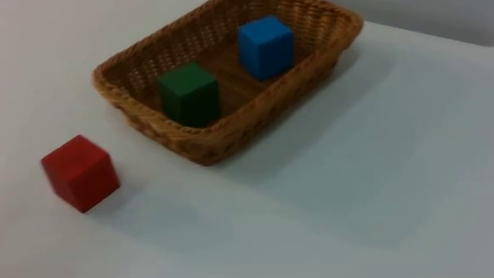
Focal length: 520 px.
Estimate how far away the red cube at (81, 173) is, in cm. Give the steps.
Real span: about 6.7 cm
Opposite edges: (63, 145), (100, 202)
Apparent span = sqrt((100 - 63)^2 + (202 - 145)^2) = 68 px
Distance = focal length * real span / apparent span = 520 * 6.7 / 68 = 51.2 cm
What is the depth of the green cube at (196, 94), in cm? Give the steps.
Real span: about 6.6 cm
Opposite edges: (161, 99), (218, 92)
Apparent span = sqrt((218 - 161)^2 + (99 - 92)^2) = 57 px
Distance = focal length * real span / apparent span = 520 * 6.6 / 57 = 60.2 cm
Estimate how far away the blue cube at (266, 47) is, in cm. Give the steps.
Real span: about 7.5 cm
Opposite edges: (266, 16), (266, 79)
Apparent span = 79 - 16 = 63 px
Distance = focal length * real span / apparent span = 520 * 7.5 / 63 = 61.9 cm
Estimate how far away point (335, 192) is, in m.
0.53
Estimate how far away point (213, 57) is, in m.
0.68
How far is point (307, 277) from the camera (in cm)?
46.1
